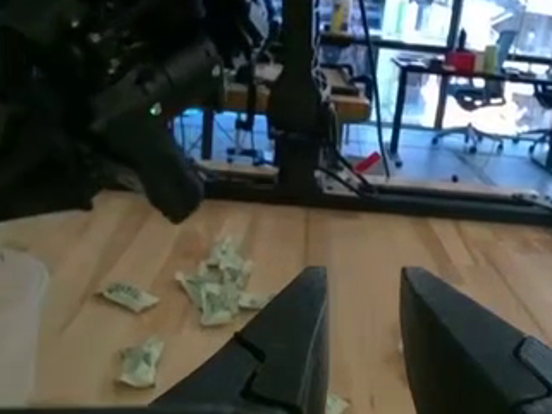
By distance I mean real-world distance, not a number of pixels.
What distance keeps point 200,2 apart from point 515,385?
0.347m

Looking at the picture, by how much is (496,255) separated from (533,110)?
4.135 meters

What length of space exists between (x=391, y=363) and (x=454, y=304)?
360 mm

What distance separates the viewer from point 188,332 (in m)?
0.449

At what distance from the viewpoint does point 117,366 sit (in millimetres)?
403

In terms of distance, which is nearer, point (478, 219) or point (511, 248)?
point (511, 248)

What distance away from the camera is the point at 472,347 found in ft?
0.232

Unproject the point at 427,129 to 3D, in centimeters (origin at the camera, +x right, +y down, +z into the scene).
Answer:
(122.3, -62.4, 443.4)

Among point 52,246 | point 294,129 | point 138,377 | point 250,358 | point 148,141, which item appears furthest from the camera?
point 294,129

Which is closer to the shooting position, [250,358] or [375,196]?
[250,358]

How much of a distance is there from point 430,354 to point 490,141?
15.532 feet

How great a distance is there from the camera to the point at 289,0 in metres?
0.635

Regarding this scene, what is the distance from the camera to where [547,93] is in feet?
13.780

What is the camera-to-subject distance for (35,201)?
33.4 centimetres

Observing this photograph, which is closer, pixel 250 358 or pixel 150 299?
pixel 250 358

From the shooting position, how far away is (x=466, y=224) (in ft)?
2.417

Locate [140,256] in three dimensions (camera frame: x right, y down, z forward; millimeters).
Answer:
(-134, 50, 574)

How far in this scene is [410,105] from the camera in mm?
4402

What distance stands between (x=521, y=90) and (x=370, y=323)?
4.321 metres

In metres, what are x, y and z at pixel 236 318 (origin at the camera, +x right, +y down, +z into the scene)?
(-0.032, 0.093, 0.473)

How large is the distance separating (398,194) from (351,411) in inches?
18.22

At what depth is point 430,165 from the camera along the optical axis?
3867mm

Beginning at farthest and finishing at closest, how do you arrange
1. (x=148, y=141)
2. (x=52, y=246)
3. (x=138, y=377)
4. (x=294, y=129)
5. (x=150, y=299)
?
(x=294, y=129) > (x=52, y=246) > (x=150, y=299) > (x=138, y=377) > (x=148, y=141)
